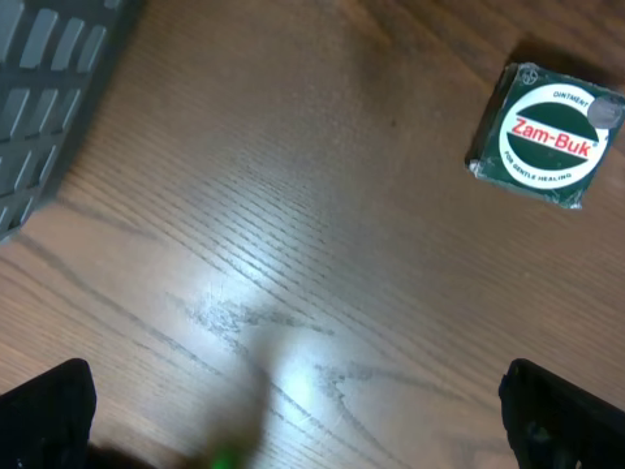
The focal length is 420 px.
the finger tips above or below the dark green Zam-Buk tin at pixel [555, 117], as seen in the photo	Below.
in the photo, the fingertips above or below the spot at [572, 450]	Above.
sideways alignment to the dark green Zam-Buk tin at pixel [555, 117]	Right 0.14 metres.
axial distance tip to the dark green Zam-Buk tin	0.16 metres.
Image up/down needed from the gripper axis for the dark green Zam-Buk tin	Up.
